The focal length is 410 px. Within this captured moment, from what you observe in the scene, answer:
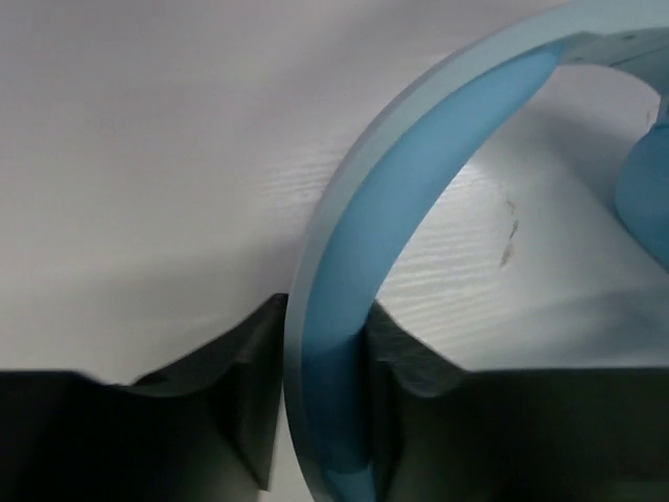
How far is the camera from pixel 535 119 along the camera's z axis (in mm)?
161

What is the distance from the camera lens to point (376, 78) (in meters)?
0.154

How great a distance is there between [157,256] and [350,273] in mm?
81

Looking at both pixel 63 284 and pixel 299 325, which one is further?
pixel 63 284

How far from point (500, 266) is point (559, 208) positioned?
3.4 cm

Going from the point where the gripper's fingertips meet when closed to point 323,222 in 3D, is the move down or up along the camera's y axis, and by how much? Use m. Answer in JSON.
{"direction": "up", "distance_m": 0.025}

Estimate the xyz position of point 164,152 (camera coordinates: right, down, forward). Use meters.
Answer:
(-0.062, -0.038, 0.146)

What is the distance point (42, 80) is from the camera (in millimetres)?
141

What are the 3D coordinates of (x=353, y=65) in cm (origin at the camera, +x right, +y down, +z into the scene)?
(0.6, -7.2, 15.3)

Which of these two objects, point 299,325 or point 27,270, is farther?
point 27,270

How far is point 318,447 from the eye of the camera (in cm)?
11.1

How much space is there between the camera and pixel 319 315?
0.105m

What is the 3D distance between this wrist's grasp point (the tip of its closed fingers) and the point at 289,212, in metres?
0.035

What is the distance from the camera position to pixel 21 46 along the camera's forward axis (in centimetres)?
14.0

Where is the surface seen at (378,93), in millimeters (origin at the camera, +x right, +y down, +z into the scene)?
(16, -62, 154)

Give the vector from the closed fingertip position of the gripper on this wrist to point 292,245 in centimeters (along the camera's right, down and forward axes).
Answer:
(-1.1, -2.1, 0.2)

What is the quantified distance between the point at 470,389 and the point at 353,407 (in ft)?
0.276

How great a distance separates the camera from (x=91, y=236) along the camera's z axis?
0.144 meters

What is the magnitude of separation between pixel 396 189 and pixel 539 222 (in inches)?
3.69

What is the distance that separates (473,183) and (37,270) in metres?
0.163

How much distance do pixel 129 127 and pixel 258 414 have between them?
0.370ft

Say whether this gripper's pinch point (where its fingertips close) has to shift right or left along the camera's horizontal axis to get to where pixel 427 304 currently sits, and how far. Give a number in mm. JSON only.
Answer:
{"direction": "right", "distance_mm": 40}

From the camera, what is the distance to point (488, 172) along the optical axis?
6.28 inches

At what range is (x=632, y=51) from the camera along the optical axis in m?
0.095

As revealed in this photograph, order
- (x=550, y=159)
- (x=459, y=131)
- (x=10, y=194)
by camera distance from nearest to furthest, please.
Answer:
(x=459, y=131) < (x=10, y=194) < (x=550, y=159)

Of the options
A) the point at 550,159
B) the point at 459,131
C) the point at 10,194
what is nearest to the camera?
the point at 459,131
